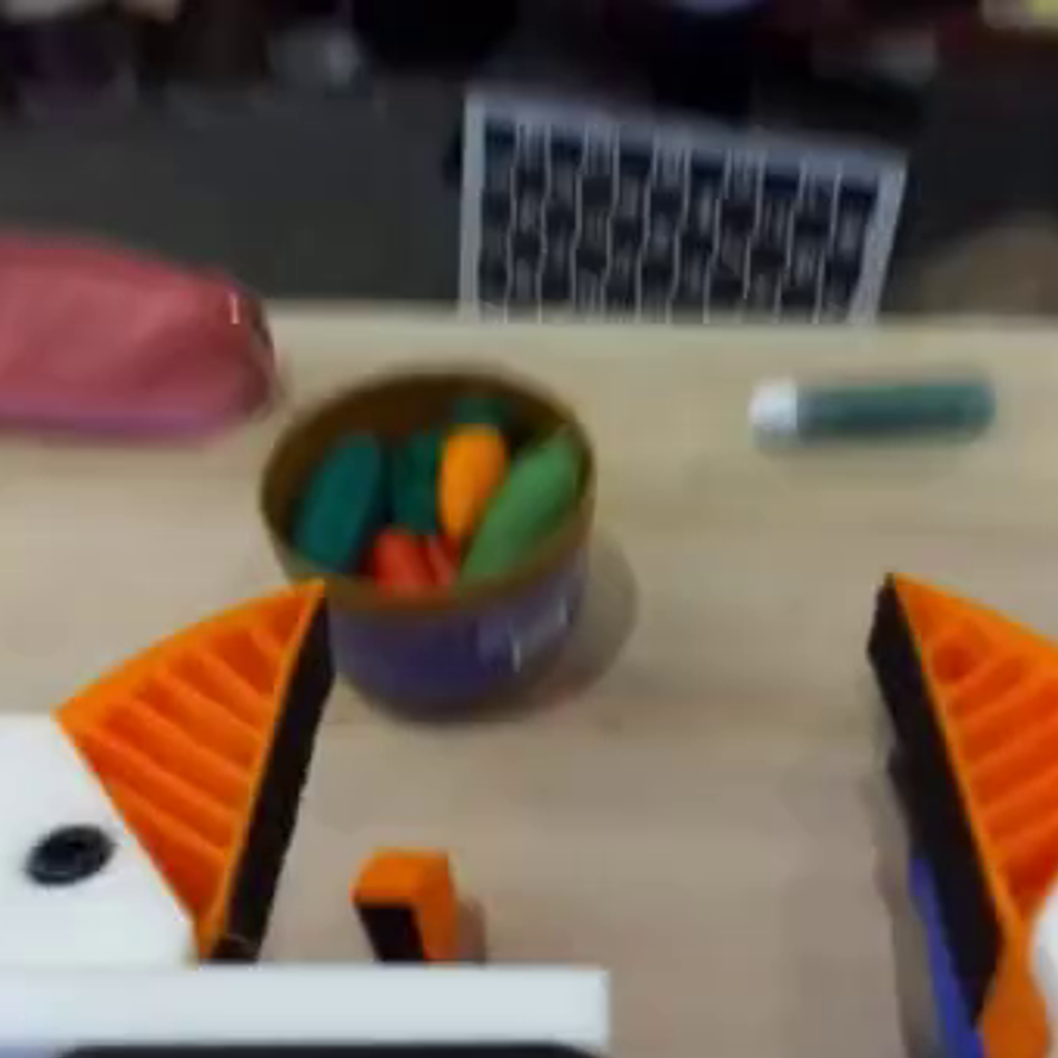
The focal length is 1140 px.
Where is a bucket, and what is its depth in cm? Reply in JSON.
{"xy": [437, 651], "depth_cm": 44.4}
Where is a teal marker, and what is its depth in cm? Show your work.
Position in the image: (879, 409)
Endpoints: (751, 413), (993, 405)
Apparent size = √((993 - 751)² + (413 - 405)²) = 242 px
Actual size ≈ 13.1 cm
Distance = focal length · actual size / apparent size = 1140 · 13.1 / 242 = 61.7 cm
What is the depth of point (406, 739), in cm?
48.8
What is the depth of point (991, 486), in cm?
59.7
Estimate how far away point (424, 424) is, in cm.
52.2
